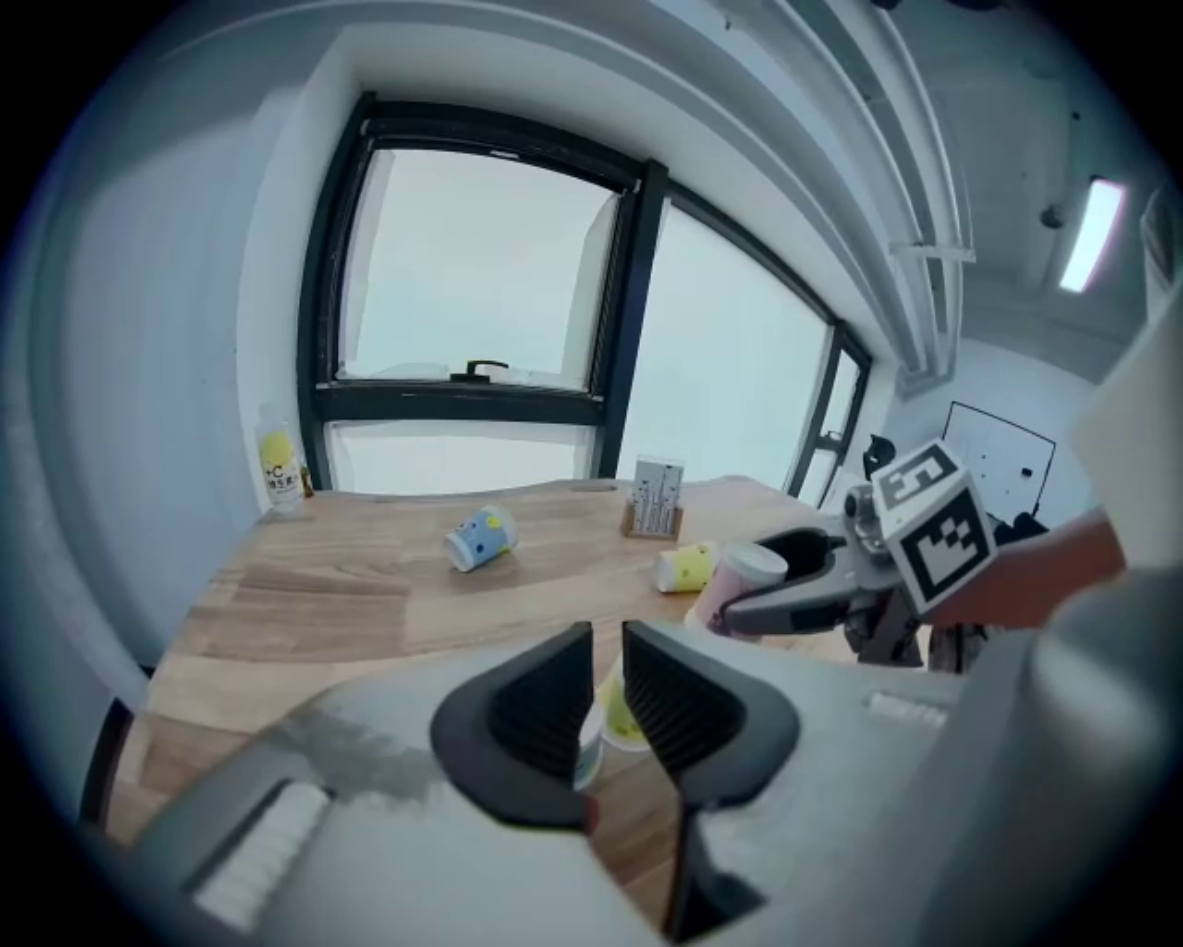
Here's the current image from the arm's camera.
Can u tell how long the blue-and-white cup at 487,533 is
Roughly 97 mm at its longest.

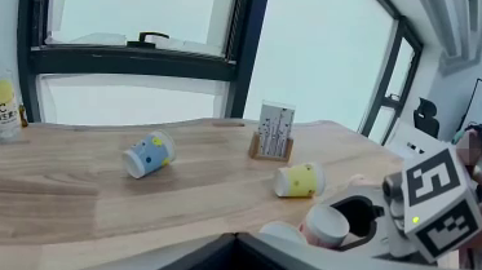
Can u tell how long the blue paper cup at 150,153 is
Roughly 96 mm at its longest.

